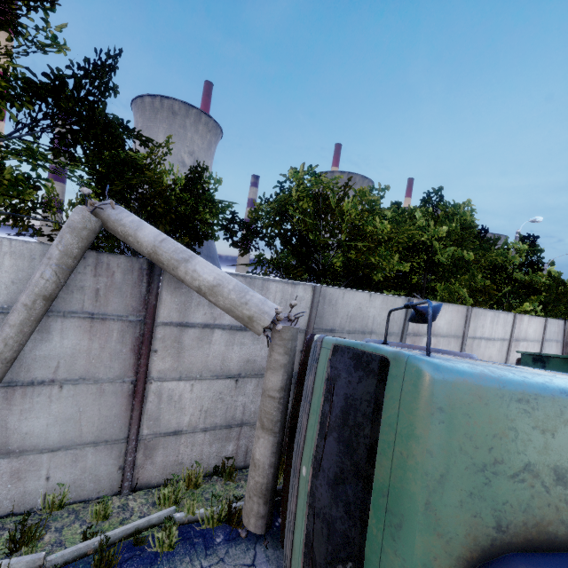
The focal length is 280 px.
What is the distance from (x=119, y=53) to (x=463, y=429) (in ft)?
35.3

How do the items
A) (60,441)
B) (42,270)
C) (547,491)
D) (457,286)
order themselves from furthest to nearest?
(457,286), (60,441), (42,270), (547,491)

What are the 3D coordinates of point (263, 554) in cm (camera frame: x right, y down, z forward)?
(-28, 369, 388)

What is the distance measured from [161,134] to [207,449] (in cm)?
8390

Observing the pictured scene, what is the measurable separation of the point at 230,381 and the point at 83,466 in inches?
94.1

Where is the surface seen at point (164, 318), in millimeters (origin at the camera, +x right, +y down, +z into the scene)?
(-1842, 527, 4383)

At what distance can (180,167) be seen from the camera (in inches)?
2901

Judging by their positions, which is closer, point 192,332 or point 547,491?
point 547,491

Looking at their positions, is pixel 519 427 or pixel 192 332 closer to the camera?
pixel 519 427

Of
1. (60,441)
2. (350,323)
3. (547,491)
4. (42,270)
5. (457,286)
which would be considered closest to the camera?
(547,491)

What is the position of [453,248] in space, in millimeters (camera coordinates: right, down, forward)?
(6507, -1383, 10930)

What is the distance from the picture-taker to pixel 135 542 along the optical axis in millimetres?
3707

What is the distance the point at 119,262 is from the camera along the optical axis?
13.8ft

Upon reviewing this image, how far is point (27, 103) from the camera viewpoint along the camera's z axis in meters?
6.04

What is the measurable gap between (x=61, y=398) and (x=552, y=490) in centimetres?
532

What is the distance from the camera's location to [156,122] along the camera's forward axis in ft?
236

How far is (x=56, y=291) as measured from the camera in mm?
3664

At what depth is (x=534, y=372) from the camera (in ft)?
7.09

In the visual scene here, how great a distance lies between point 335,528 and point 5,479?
171 inches

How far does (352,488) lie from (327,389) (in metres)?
0.99

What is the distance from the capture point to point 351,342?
280 cm

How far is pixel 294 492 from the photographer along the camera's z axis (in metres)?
3.20

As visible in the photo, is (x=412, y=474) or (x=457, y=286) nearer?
(x=412, y=474)
